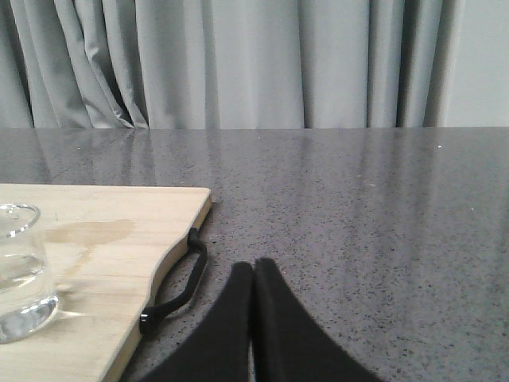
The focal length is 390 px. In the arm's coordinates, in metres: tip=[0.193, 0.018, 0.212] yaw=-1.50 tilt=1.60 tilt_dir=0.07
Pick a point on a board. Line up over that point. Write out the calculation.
Board: at (111, 239)
Spot straight below the gripper: below the image
Gap right in the image ≈ -0.118 m
Gap up in the image ≈ 0.178 m
Image right, in the arm's axes = (cos(yaw), sin(yaw)) = (cos(-1.50), sin(-1.50)) = (0.071, -0.997)
Image up, in the arm's axes = (-sin(yaw), cos(yaw)) = (0.997, 0.071)
Move = gap right * image right + gap up * image up = -0.118 * (0.071, -0.997) + 0.178 * (0.997, 0.071) = (0.169, 0.130) m
Target = tip + move = (0.193, 0.018) + (0.169, 0.130) = (0.362, 0.148) m
Length of the move = sqrt(0.169^2 + 0.130^2) = 0.213 m
Lined up before moving (within 0.02 m)? 0.213 >= 0.02, so no
